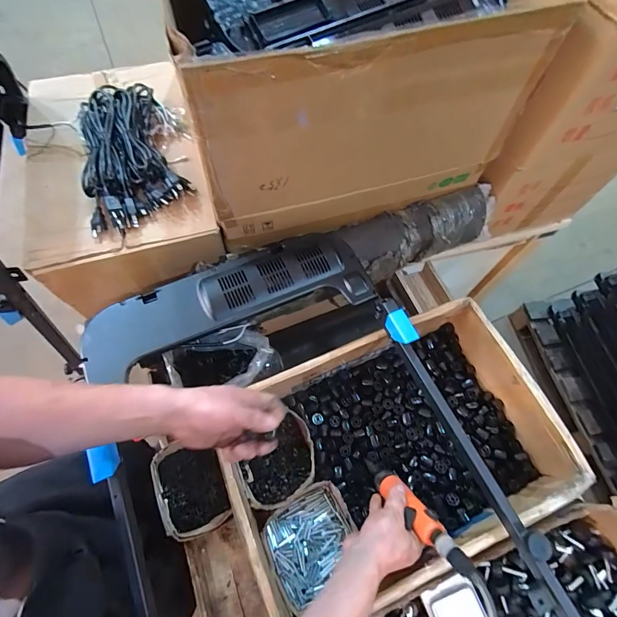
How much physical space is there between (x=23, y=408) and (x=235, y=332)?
0.335m

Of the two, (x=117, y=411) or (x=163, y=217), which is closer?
(x=117, y=411)

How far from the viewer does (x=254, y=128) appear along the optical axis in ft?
1.665

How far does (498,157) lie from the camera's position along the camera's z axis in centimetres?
72.2

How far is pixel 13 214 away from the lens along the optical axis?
5.365 feet

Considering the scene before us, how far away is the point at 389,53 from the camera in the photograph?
0.462m

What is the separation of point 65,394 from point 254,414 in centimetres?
21.9

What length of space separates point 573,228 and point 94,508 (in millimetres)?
2205

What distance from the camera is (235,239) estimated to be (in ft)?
2.287

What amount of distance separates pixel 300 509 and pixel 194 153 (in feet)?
2.350

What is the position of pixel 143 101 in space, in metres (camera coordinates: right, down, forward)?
(-0.357, -0.446, 0.770)

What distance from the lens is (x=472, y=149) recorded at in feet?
2.200

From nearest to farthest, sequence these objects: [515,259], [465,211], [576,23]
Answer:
[576,23], [465,211], [515,259]

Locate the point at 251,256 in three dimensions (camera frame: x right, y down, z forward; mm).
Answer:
(-104, -92, 647)

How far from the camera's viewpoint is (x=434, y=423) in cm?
70.8

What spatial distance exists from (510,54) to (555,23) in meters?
0.059

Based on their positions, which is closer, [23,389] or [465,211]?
[23,389]

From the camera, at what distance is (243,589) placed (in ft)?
2.171

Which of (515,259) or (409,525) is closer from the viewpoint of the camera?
(409,525)

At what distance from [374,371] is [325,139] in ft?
1.468

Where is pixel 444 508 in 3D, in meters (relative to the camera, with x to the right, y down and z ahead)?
(0.232, 0.343, 0.632)

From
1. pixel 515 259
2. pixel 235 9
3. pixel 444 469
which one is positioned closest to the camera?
pixel 235 9

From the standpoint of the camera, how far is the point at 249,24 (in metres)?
0.559
